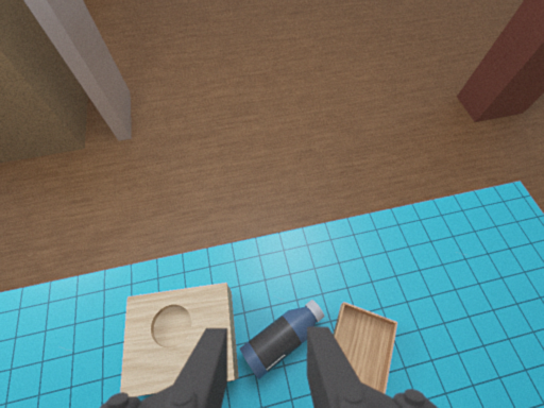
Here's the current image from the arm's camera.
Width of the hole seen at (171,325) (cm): 5
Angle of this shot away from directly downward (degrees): 28
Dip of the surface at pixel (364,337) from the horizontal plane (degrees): 0
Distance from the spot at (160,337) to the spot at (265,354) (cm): 14
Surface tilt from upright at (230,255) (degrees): 90
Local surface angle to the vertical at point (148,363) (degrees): 90
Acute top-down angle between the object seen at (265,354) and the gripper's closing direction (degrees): 36
